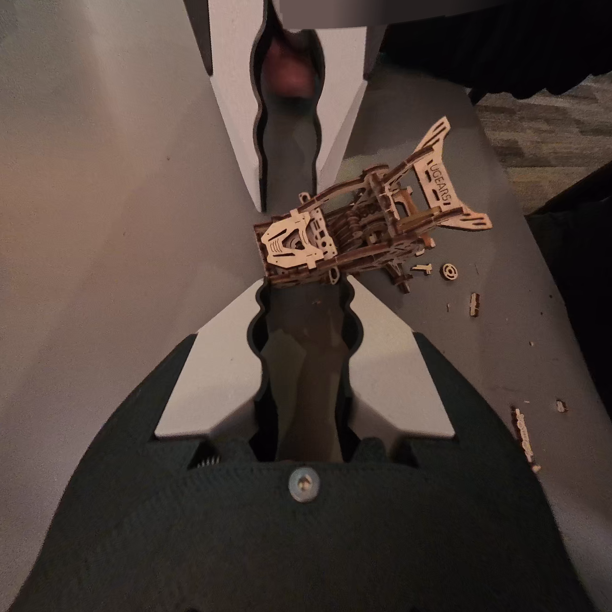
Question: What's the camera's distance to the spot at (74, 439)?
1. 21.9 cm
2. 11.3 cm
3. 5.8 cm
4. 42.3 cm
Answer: 2

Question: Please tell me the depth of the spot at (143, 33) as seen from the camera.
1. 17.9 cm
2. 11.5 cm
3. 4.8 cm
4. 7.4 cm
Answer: 1

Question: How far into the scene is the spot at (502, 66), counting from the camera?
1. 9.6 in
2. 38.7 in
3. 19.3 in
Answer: 1

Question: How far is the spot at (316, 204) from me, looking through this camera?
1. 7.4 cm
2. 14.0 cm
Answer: 2

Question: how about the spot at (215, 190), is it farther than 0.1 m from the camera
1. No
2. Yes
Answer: 2

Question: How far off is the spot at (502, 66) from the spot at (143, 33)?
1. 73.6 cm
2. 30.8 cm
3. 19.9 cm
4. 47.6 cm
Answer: 2

